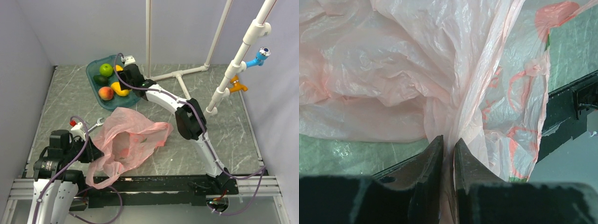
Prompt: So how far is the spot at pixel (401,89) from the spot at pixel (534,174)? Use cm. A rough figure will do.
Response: ~33 cm.

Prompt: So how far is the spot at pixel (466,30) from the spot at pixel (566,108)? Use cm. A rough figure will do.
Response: ~40 cm.

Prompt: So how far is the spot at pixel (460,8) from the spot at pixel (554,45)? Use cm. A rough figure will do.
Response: ~34 cm.

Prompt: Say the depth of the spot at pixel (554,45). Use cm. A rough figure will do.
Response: ~41 cm.

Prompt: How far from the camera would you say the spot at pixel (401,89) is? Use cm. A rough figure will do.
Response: ~22 cm.

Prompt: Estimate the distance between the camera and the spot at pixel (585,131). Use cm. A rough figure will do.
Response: ~51 cm.

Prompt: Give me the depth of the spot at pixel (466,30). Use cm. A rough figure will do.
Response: ~14 cm.

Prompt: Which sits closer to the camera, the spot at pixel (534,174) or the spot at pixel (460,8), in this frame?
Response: The spot at pixel (460,8).

